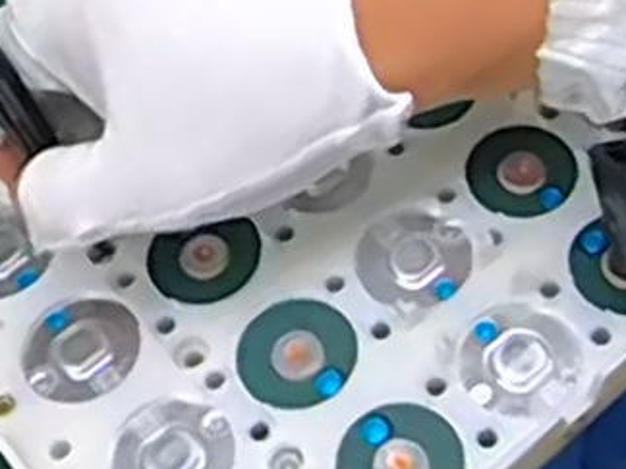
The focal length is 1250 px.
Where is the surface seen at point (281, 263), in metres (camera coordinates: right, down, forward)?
(-0.009, 0.008, 0.358)

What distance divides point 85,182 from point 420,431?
0.107 meters

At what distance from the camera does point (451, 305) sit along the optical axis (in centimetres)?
34.5

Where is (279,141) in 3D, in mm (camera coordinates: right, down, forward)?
(-8, -23, 305)

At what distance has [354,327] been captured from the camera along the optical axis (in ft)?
1.131

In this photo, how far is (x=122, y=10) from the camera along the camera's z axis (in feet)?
0.991

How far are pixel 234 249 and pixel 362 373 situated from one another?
5.4 cm

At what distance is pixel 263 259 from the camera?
0.359 meters

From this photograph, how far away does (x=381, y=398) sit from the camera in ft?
1.094

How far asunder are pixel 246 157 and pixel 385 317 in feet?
0.228

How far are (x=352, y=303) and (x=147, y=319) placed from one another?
5.7 centimetres

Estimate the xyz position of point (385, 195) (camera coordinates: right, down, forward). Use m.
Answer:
(0.021, -0.011, 0.365)

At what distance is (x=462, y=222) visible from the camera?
35.6 cm

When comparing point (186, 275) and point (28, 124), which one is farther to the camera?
point (186, 275)

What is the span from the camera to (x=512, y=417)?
12.80 inches

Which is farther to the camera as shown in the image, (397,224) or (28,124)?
(397,224)

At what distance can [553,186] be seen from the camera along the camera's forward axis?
14.09 inches

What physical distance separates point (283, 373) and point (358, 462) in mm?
33

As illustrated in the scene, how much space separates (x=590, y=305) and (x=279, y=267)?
0.289 ft

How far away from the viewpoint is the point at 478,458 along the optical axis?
0.320 meters

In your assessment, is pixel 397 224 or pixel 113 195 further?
pixel 397 224
